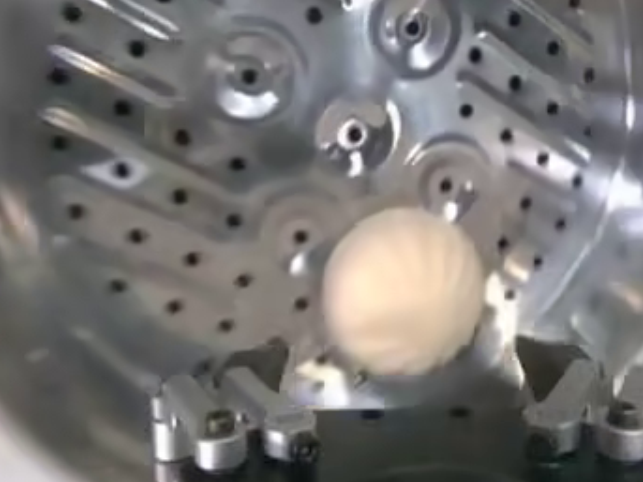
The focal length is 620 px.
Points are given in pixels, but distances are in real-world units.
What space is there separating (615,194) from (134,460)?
0.24 meters

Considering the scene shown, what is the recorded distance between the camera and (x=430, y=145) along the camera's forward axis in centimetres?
27.8

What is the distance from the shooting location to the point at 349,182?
0.28 m

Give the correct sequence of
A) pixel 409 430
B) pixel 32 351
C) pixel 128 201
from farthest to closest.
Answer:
pixel 128 201, pixel 32 351, pixel 409 430

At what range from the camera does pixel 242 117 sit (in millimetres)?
257

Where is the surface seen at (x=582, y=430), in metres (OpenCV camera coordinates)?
(0.066, 0.048, 0.152)

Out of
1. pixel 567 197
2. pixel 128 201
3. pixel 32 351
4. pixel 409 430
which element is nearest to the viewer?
pixel 409 430

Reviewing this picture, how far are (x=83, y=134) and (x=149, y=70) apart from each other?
3.5cm

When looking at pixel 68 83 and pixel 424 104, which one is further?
pixel 424 104

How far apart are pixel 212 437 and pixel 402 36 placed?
0.18 meters

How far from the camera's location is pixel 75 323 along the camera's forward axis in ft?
0.84

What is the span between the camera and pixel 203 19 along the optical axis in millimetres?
244

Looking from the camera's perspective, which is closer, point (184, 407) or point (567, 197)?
point (184, 407)

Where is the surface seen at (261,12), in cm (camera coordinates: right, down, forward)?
(-2.3, -9.1, 24.7)

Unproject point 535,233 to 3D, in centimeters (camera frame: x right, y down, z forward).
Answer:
(10.8, -0.4, 30.2)

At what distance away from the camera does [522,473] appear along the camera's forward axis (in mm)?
141

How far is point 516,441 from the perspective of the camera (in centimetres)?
15.2

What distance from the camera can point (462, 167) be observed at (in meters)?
0.28

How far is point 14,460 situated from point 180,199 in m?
0.29

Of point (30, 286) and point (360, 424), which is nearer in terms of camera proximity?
point (360, 424)

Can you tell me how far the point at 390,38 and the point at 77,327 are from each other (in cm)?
17.4

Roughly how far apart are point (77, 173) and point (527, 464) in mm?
197

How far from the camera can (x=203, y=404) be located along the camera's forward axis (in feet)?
0.55
